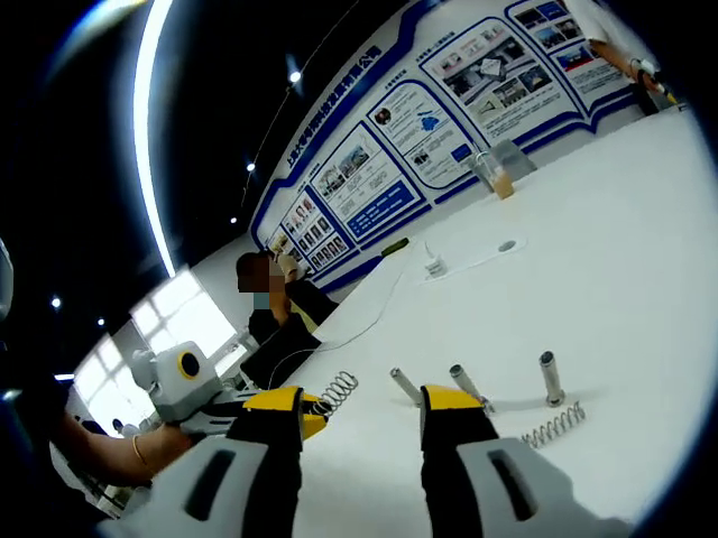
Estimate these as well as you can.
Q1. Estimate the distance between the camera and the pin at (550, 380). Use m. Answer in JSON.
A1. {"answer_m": 0.1}

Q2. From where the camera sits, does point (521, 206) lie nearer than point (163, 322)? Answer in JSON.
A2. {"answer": true}

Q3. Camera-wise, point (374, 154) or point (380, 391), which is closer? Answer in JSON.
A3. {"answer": "point (380, 391)"}

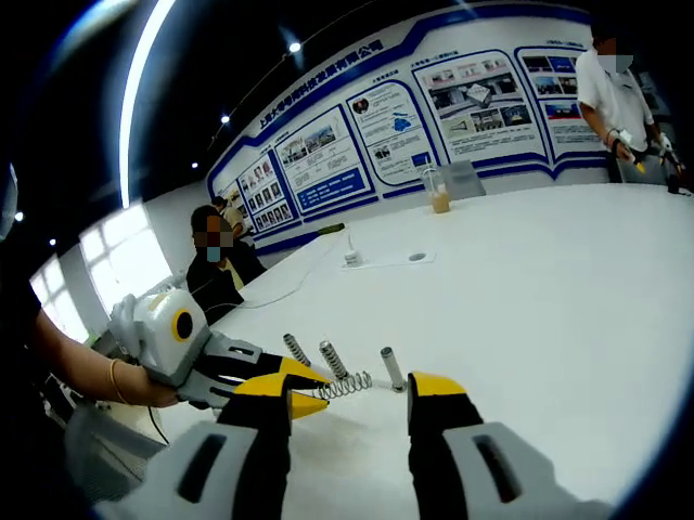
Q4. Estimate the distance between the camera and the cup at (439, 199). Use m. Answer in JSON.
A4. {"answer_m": 0.8}

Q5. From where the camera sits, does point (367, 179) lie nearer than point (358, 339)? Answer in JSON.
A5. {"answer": false}

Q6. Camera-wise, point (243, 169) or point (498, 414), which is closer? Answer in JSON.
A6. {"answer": "point (498, 414)"}

